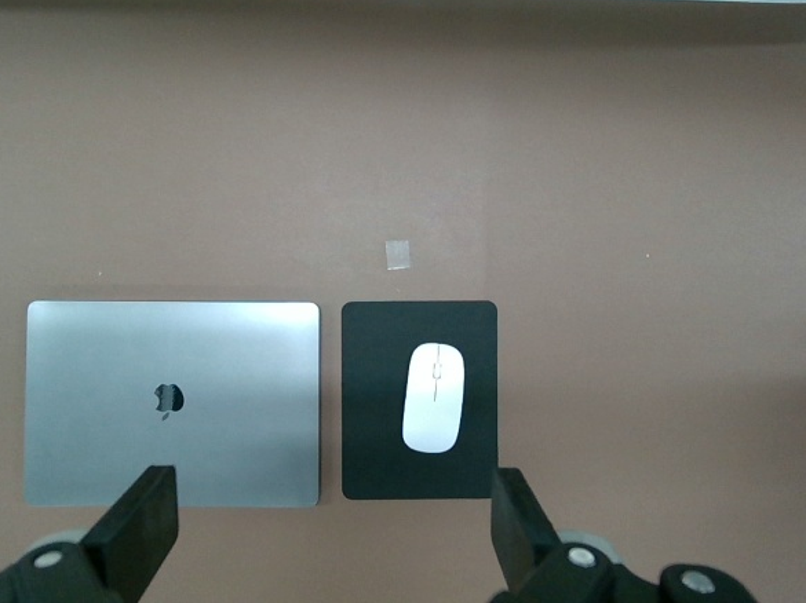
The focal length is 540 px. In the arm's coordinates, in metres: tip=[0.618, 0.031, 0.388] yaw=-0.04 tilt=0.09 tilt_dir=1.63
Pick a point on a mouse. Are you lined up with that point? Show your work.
Mouse: pixel (434, 393)
Where the gripper would land: (364, 337)
Gap right in the image ≈ 0.072 m
Gap up in the image ≈ -0.059 m
Image right, in the arm's axes = (cos(yaw), sin(yaw)) = (cos(-0.04), sin(-0.04)) = (0.999, -0.040)
Image up, in the arm's axes = (-sin(yaw), cos(yaw)) = (0.040, 0.999)
Move = gap right × image right + gap up × image up = 0.072 × (0.999, -0.040) + (-0.059) × (0.040, 0.999) = (0.070, -0.062) m
Target = tip + move = (0.618, 0.031) + (0.070, -0.062) = (0.688, -0.031) m
Distance to move = √(0.070² + (-0.062)²) = 0.094 m
Lined up (within 0.02 m)? 0.094 ≥ 0.02, so no
